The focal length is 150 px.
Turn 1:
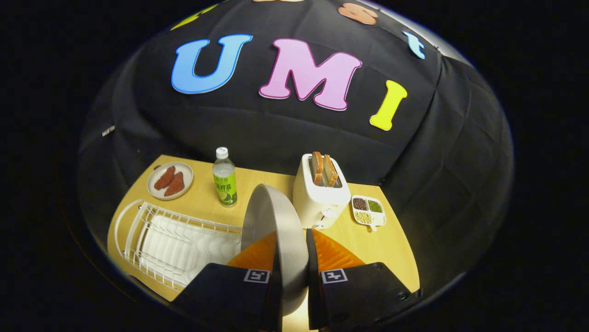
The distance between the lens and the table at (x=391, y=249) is 15.1 inches.
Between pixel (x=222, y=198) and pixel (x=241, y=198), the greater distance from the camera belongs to pixel (x=241, y=198).
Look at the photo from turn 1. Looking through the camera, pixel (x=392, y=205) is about 33.9 inches away.
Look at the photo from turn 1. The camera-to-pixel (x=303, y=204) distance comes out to 13.8 inches.
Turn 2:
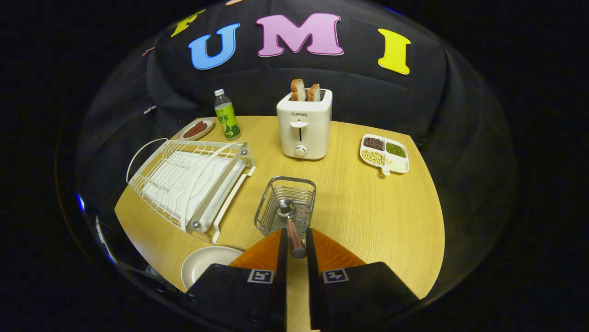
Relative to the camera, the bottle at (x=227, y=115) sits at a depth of 15.5 inches.
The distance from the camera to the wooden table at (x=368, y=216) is 10.4 inches.
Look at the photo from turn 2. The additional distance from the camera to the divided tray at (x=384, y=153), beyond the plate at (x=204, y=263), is 7.2 inches.
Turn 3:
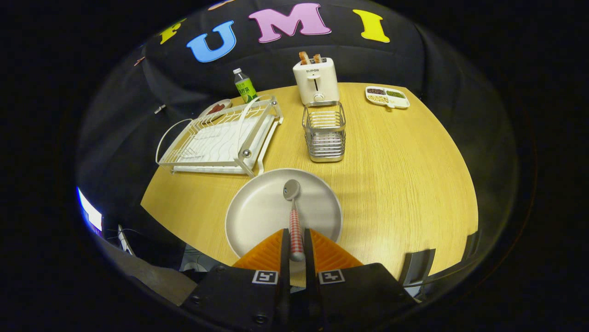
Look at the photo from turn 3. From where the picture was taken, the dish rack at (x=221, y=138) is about 17.0 inches away.
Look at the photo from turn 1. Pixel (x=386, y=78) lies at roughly 17.4 inches from the camera.
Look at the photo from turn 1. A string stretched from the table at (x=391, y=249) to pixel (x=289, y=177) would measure 19.6 inches.
